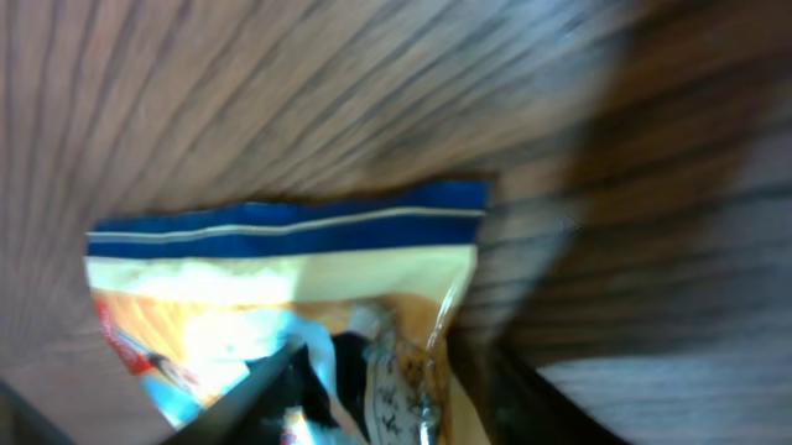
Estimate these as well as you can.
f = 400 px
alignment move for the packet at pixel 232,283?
40 mm to the left, 16 mm up.
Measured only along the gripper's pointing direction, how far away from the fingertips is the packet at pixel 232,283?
11 mm.
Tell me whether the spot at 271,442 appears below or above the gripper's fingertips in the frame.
Below.
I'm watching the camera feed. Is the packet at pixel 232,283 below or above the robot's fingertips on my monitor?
Above.
